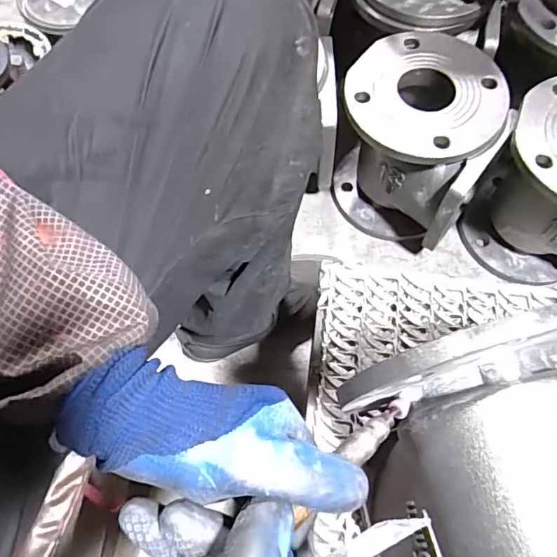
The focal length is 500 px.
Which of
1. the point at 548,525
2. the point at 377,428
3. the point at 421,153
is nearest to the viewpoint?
the point at 548,525

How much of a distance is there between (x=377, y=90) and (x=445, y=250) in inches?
9.82

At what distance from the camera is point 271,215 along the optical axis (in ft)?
1.07

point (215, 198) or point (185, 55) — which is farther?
point (215, 198)

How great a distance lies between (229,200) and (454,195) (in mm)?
315

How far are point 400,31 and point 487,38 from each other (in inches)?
4.42

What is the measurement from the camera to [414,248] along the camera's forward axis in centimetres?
69.3

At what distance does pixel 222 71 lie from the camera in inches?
10.58

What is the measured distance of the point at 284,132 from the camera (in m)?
0.30

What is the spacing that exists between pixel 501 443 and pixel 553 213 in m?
0.40

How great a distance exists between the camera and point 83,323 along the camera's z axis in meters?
0.23

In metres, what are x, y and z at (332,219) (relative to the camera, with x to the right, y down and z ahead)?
(0.078, -0.085, 0.727)

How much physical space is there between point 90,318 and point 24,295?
30 mm

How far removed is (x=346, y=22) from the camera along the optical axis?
0.86 metres

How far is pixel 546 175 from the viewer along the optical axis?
51.5cm

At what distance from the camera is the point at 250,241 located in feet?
1.12

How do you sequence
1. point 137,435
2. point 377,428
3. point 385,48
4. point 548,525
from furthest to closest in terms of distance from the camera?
point 385,48
point 377,428
point 548,525
point 137,435

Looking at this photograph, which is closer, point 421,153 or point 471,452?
point 471,452

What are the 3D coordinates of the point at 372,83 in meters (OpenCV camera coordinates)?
(0.107, -0.222, 0.572)

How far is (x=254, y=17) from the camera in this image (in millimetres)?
264

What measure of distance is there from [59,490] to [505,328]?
33.9 centimetres

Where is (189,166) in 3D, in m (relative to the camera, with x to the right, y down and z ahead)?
(-0.050, -0.063, 0.284)

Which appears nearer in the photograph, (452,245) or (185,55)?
(185,55)
